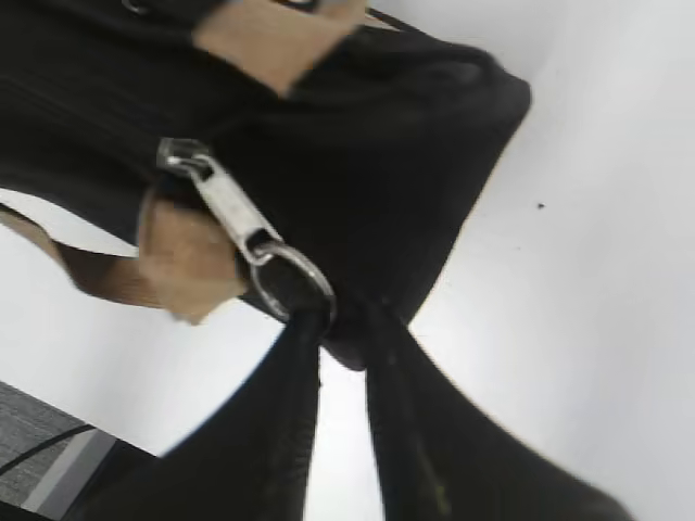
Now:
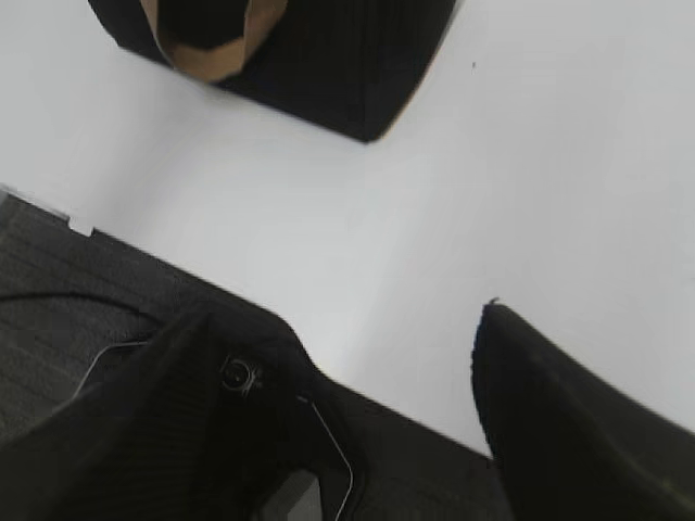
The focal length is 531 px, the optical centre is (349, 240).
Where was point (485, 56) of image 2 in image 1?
[564, 230]
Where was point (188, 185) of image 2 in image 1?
[180, 399]
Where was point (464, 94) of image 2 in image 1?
[530, 291]
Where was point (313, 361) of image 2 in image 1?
out of view
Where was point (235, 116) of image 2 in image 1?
[220, 310]
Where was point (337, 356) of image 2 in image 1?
out of view
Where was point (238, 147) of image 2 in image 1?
[231, 353]
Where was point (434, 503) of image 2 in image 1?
hidden
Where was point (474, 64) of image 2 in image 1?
[545, 242]
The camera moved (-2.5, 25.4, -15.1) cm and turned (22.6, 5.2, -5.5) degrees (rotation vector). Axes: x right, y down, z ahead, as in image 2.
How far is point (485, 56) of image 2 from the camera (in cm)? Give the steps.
Match in image 1: (564, 230)
Lens distortion: small
With the camera's turn undone = (564, 230) rotated by (-22.6, -5.2, 5.5) degrees = (514, 466)
Disparity in y = 466 - 56 = 410 px
Pixels from centre = 466 - 240 = 226 px
Depth = (focal length * move down - pixels from centre * move ahead) / disparity = (531 * 25.4 - 226 * (-15.1)) / 410 = (13487.4 - (-3412.6)) / 410 = 16900 / 410 = 41.2 cm
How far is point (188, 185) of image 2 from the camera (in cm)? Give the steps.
Match in image 1: (180, 399)
Lens distortion: small
With the camera's turn undone = (180, 399) rotated by (-22.6, -5.2, 5.5) degrees = (46, 661)
Disparity in y = 661 - 185 = 476 px
Pixels from centre = 661 - 240 = 421 px
Depth = (focal length * move down - pixels from centre * move ahead) / disparity = (531 * 25.4 - 421 * (-15.1)) / 476 = (13487.4 - (-6357.1)) / 476 = 19844.5 / 476 = 41.7 cm
